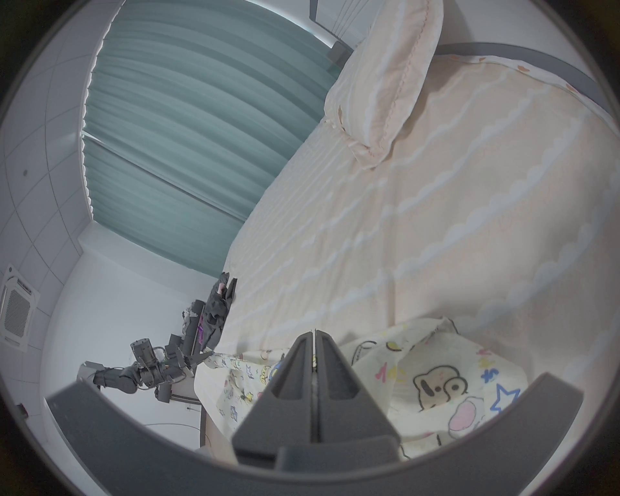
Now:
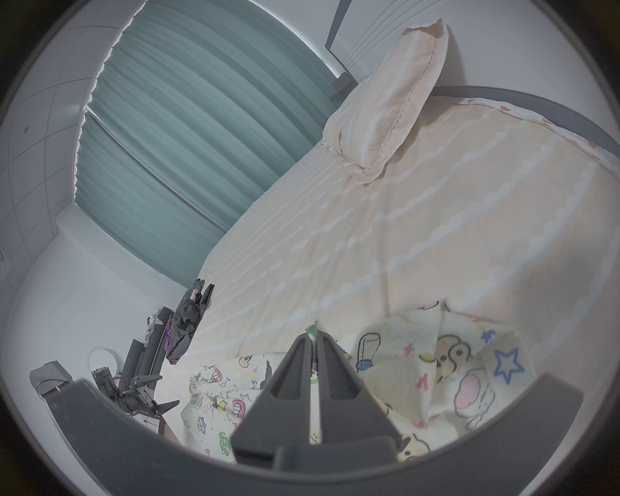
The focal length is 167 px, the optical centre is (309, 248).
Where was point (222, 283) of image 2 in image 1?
[244, 277]
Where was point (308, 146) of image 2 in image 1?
[313, 124]
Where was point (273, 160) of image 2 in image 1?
[279, 145]
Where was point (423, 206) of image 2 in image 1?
[436, 195]
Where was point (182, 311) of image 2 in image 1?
[210, 306]
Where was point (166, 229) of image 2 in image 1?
[187, 228]
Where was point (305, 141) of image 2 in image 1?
[310, 119]
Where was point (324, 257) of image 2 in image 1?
[332, 255]
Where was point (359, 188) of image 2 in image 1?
[365, 172]
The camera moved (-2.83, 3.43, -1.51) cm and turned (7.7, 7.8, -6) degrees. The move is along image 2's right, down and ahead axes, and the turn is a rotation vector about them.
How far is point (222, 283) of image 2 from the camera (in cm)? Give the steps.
Same point in image 1: (244, 277)
Lens distortion: too large to triangulate
Depth by eye ≈ 63.1 cm
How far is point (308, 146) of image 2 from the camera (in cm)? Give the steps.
Same point in image 1: (313, 124)
Lens distortion: too large to triangulate
Depth by eye ≈ 129.4 cm
